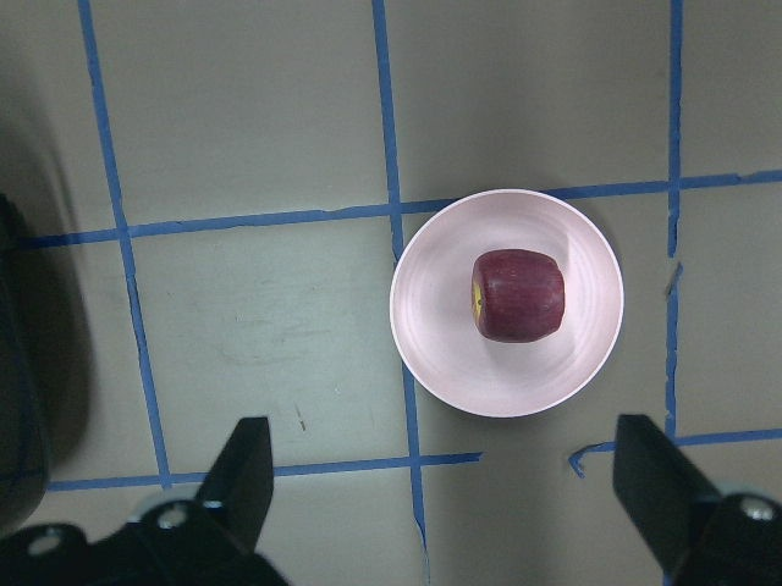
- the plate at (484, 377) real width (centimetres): 19.7
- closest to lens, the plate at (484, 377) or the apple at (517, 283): apple
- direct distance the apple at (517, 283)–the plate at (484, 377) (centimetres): 12.2
